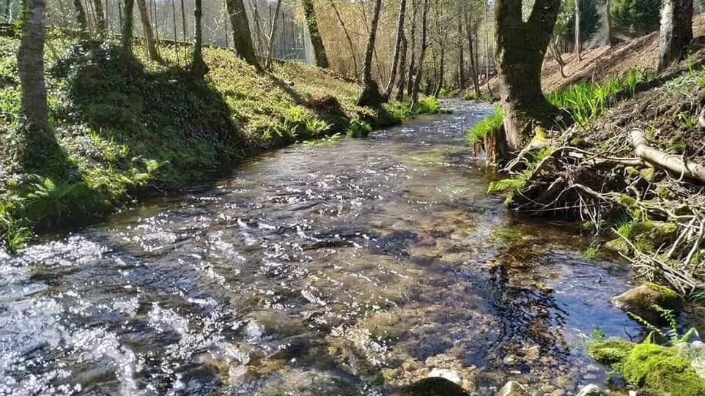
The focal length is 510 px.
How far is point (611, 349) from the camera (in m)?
3.012
